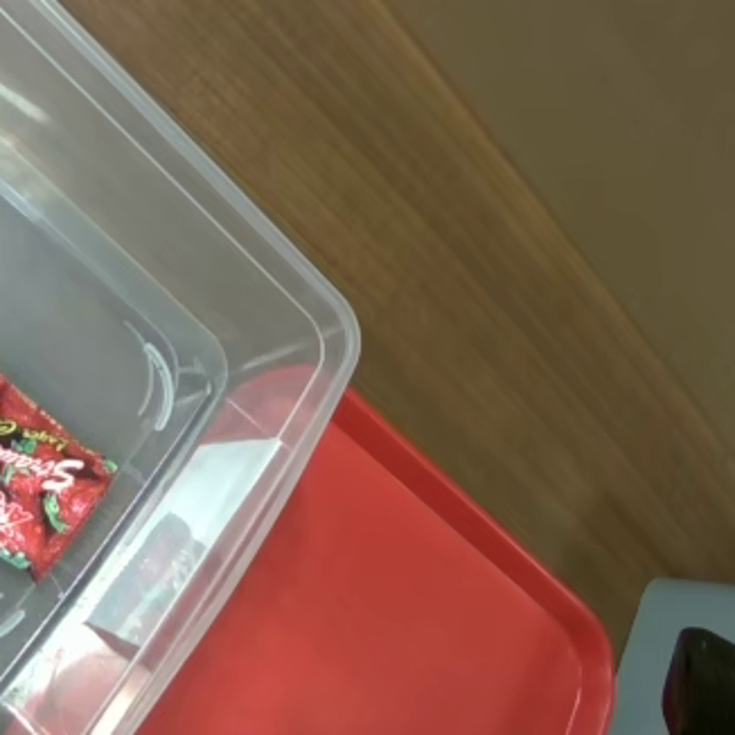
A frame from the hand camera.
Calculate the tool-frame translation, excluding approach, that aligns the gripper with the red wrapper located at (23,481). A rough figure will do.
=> Left 110 mm, down 73 mm
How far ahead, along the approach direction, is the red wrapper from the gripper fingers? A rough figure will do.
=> About 163 mm
